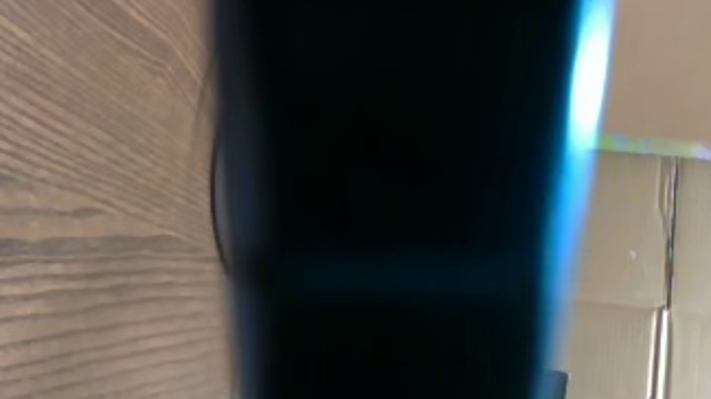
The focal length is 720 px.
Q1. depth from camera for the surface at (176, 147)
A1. roughly 0.422m

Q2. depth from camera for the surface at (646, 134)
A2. roughly 0.936m

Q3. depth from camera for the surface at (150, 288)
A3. roughly 0.405m

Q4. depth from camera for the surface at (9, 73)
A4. roughly 0.274m

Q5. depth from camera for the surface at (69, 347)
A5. roughly 0.329m

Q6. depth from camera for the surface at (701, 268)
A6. roughly 0.940m

